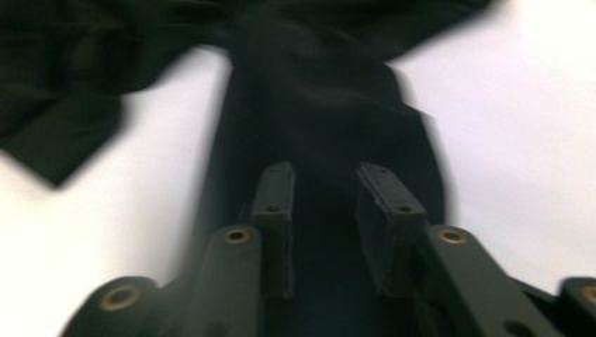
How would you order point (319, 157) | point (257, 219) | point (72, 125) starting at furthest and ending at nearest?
point (72, 125)
point (319, 157)
point (257, 219)

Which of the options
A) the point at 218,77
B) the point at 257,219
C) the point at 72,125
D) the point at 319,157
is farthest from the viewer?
the point at 218,77

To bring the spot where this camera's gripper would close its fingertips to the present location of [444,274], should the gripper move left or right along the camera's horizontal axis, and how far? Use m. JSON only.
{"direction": "right", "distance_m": 0.019}

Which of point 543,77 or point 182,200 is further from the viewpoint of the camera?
point 543,77

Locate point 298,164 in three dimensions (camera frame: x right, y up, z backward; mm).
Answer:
(1, 1, -138)

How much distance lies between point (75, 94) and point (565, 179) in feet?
0.875

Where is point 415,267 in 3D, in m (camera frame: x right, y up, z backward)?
(0.028, -0.023, -0.072)

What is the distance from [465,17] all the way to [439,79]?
8.0cm

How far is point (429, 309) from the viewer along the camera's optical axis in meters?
0.063

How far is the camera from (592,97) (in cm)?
19.1

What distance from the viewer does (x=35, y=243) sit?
138 millimetres

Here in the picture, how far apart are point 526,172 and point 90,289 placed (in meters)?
0.215

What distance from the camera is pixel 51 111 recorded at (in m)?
0.172

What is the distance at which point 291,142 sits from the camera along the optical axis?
0.151m

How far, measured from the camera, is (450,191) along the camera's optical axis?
0.493ft

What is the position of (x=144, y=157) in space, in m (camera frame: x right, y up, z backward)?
(-0.082, 0.005, -0.163)

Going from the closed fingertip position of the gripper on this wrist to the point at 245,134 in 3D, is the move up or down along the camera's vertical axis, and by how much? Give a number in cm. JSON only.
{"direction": "up", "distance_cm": 2.5}

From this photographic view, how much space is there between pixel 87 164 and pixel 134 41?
0.088 meters

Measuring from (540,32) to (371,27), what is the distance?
0.131m

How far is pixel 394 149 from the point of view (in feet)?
0.510

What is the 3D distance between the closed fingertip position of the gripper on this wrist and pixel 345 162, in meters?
0.032

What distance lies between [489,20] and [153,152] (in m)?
0.264

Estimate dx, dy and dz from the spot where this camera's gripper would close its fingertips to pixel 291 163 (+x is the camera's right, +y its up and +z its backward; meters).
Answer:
(-0.012, 0.009, -0.029)

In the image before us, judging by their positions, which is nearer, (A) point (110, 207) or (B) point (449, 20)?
(A) point (110, 207)

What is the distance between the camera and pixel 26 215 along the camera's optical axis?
14.5 centimetres

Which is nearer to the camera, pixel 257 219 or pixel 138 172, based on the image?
pixel 257 219

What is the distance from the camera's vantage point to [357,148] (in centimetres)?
14.9
